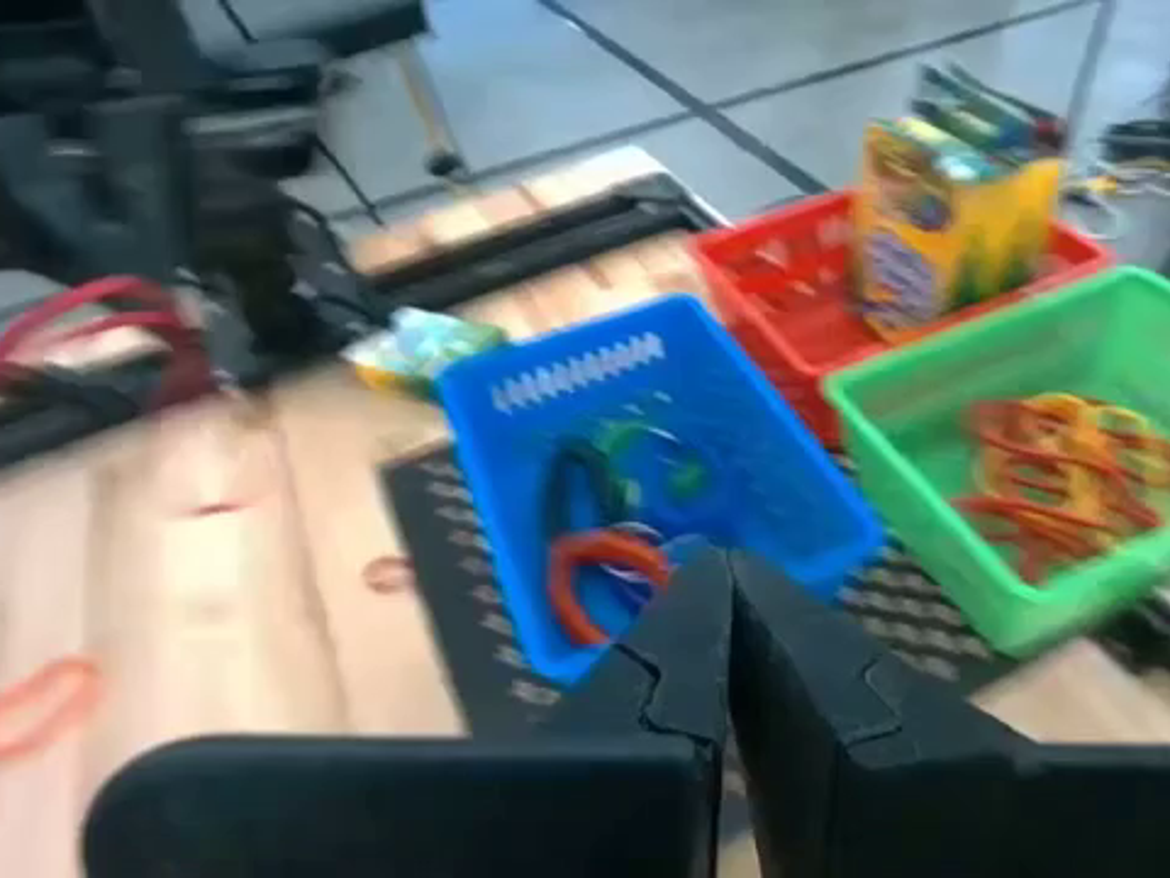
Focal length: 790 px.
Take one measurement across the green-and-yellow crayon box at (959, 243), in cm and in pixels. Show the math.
Actual span ≈ 8.3 cm
Opposite edges: (854, 218), (1039, 262)
Span in pixels = √((1039 - 854)² + (262 - 218)²) = 190 px
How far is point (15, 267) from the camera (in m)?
0.259
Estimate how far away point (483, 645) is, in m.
0.293
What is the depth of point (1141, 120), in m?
2.562
